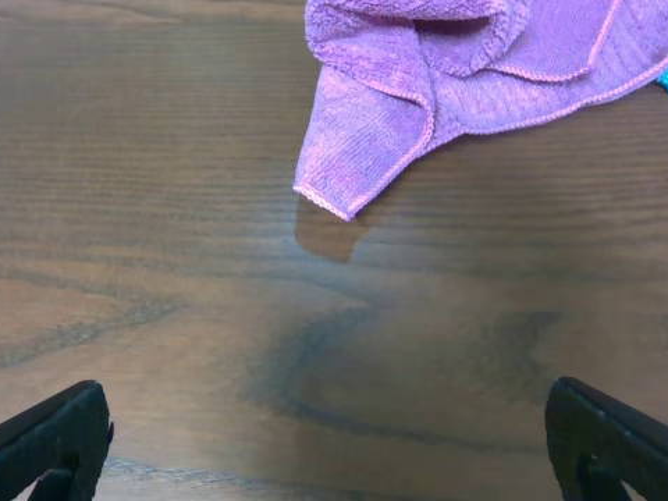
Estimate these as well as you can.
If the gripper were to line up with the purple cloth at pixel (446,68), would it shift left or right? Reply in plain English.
To grasp the purple cloth at pixel (446,68), the jaws have to slide right.

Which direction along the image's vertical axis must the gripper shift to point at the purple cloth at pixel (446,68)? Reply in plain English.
To be aimed dead at the purple cloth at pixel (446,68), I should move in my camera view up.

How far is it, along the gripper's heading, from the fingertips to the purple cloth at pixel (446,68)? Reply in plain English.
To be level with the purple cloth at pixel (446,68), the gripper must still advance 0.183 m.

